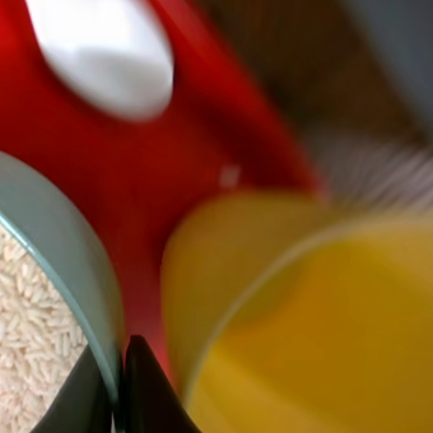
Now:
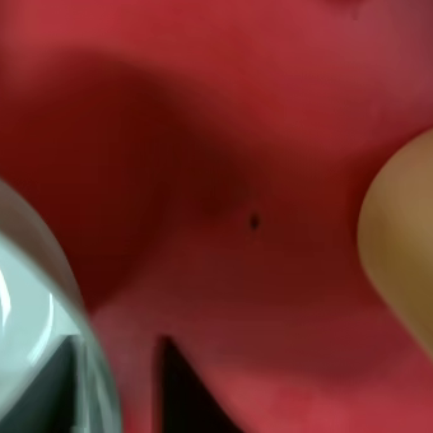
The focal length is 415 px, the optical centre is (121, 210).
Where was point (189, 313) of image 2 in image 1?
hidden
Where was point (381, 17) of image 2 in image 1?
[145, 132]
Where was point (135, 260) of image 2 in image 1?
hidden
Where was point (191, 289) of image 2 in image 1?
hidden
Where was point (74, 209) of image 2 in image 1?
out of view
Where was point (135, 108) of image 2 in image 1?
out of view
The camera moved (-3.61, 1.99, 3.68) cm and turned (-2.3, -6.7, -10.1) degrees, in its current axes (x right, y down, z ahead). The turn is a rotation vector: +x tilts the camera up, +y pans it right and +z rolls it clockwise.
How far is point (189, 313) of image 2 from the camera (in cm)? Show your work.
Match in image 1: hidden, so can't triangulate
Depth ≈ 13.0 cm
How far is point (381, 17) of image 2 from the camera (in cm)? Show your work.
Match in image 1: (145, 132)
Lens distortion: small
With the camera's turn undone = (145, 132) rotated by (2.3, 6.7, 10.1) degrees = (210, 123)
Disparity in x = 210 - 381 = -171 px
Pixels from centre = 210 - 121 = 89 px
Depth = (focal length × move right - pixels from centre × move ahead) / disparity = (415 × (-3.61) - 89 × 3.68) / (-171) = (-1498.15 - 327.52) / (-171) = -1825.67 / (-171) = 10.7 cm
